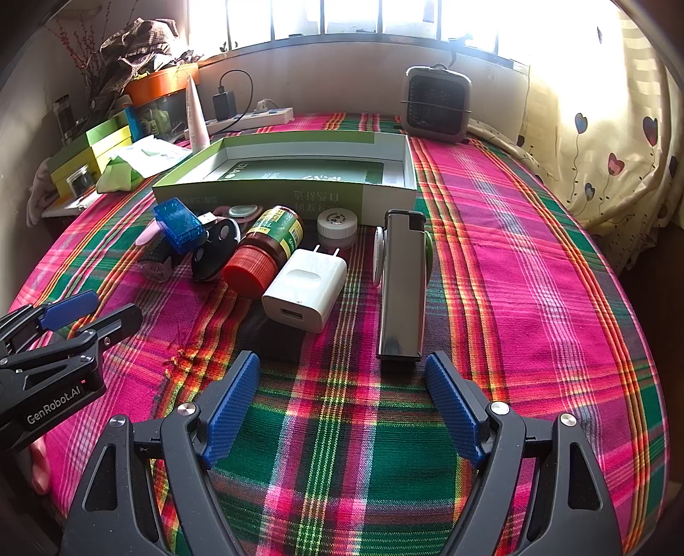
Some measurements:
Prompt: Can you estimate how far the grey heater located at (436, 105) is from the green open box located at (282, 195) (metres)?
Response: About 0.337 metres.

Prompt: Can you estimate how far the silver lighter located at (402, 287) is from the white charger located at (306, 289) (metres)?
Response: About 0.047 metres.

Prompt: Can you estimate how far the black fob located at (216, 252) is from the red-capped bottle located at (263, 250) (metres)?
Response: About 0.039 metres.

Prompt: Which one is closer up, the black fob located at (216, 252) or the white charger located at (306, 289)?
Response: The white charger.

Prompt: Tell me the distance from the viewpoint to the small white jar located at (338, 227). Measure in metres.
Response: About 0.166 metres.

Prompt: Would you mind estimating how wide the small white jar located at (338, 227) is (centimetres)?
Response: About 2.6 centimetres.

